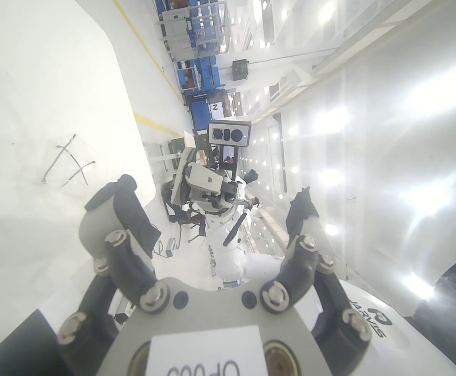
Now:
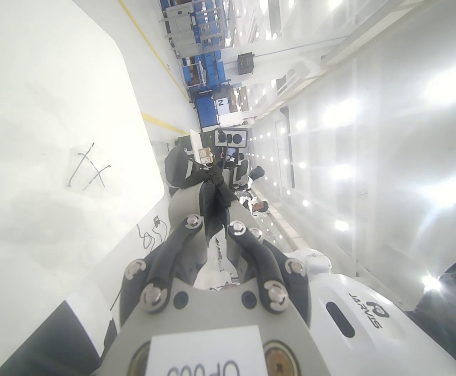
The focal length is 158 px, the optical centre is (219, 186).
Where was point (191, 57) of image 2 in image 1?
[186, 61]
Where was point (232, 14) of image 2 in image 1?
[227, 22]
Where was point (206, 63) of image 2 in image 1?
[201, 68]
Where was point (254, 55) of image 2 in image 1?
[248, 62]
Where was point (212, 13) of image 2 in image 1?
[207, 19]
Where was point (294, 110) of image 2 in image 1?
[286, 117]
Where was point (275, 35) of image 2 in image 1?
[268, 44]
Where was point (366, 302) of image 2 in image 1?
[367, 309]
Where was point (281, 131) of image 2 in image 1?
[274, 136]
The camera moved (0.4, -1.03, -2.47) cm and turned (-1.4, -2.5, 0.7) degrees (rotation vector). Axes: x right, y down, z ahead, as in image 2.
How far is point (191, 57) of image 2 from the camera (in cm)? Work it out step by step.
In image 1: (186, 61)
Lens distortion: small
With the camera's turn undone = (186, 61) rotated by (1.4, 2.5, -0.7) degrees = (191, 56)
Shift in y = 56 - 57 = -1 px, too small to triangulate
Depth ≈ 551.5 cm
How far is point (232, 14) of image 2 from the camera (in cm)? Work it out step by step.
In image 1: (227, 22)
Lens distortion: small
With the camera's turn undone = (227, 22) rotated by (1.4, 2.5, -0.7) degrees = (232, 13)
Shift in y = 13 - 14 = -1 px, too small to triangulate
Depth ≈ 495.0 cm
